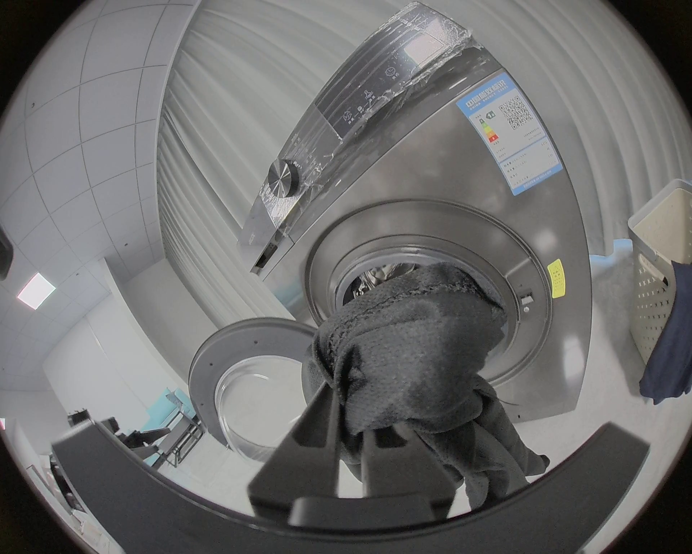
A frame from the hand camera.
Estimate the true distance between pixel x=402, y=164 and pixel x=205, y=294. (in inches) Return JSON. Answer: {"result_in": 132.6}
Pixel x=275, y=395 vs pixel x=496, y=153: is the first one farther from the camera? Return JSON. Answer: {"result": true}
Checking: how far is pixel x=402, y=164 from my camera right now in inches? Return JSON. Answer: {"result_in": 7.2}
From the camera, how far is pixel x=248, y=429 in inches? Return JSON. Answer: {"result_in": 14.3}
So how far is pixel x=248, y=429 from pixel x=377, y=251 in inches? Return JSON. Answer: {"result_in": 20.9}
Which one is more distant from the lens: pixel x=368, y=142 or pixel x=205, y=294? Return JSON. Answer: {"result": "pixel x=205, y=294"}
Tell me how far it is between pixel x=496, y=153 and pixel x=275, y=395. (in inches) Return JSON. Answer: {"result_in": 21.3}
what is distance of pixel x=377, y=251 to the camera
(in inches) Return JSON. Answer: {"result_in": 10.6}
